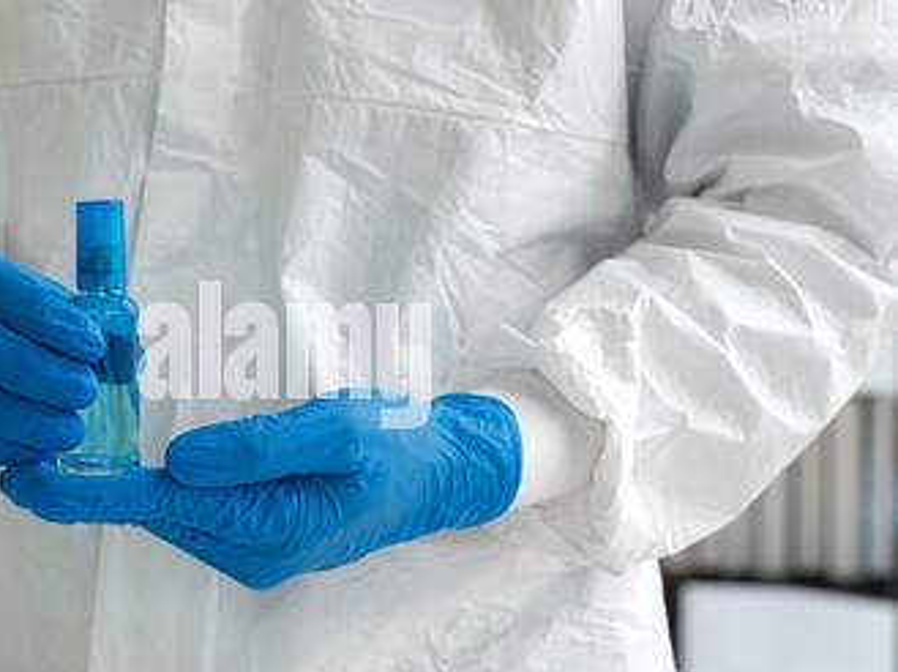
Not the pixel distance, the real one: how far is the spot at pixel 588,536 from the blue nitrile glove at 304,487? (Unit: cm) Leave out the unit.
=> 12.6
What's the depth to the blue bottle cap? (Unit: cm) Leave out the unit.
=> 99.8
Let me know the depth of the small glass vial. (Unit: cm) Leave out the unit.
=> 100.9
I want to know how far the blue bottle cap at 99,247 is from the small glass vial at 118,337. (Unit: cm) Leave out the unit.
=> 3.7
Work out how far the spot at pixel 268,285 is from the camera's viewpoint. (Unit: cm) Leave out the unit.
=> 105.2
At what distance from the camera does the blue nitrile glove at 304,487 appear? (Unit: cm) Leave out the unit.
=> 100.3
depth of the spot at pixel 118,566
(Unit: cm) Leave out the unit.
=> 105.9
